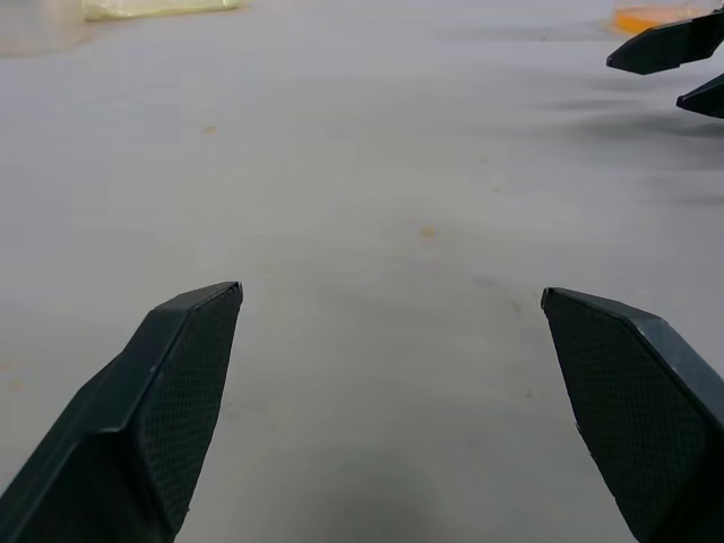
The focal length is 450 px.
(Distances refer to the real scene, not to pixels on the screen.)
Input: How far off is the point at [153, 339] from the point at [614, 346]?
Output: 7.5cm
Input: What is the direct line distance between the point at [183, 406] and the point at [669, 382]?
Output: 7.2cm
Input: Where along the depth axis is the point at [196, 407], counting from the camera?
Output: 7.3cm
